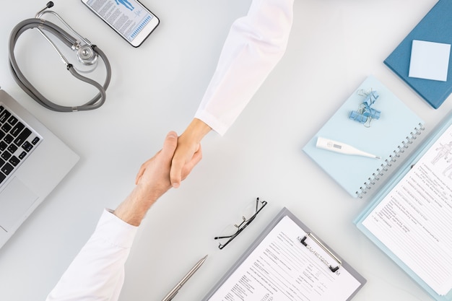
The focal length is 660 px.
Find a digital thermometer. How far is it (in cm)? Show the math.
Position in the image: (341, 148)
Opposite edges: (317, 141), (380, 158)
Span in the image = sqrt((380 - 317)^2 + (158 - 141)^2) = 65 px
Real span: about 13.6 cm
Depth = focal length * real span / span in the image = 660 * 13.6 / 65 = 138.1 cm
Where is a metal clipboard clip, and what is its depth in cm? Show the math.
Position in the image: (324, 249)
Opposite edges: (305, 236), (338, 268)
Span in the image = sqrt((338 - 305)^2 + (268 - 236)^2) = 46 px
Real span: about 9.5 cm
Depth = focal length * real span / span in the image = 660 * 9.5 / 46 = 136.3 cm
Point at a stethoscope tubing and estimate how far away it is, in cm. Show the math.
Position in the image: (69, 67)
Opposite edges: (11, 30), (102, 104)
Span in the image = sqrt((102 - 11)^2 + (104 - 30)^2) = 117 px
Real span: about 24.0 cm
Depth = focal length * real span / span in the image = 660 * 24.0 / 117 = 135.4 cm
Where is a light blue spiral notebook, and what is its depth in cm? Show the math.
Position in the image: (365, 138)
Opposite edges: (332, 177), (398, 99)
Span in the image = sqrt((398 - 332)^2 + (177 - 99)^2) = 102 px
Real span: about 21.4 cm
Depth = focal length * real span / span in the image = 660 * 21.4 / 102 = 138.5 cm
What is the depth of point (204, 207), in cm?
139.8
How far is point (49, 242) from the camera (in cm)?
139.2
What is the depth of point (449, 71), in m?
1.40
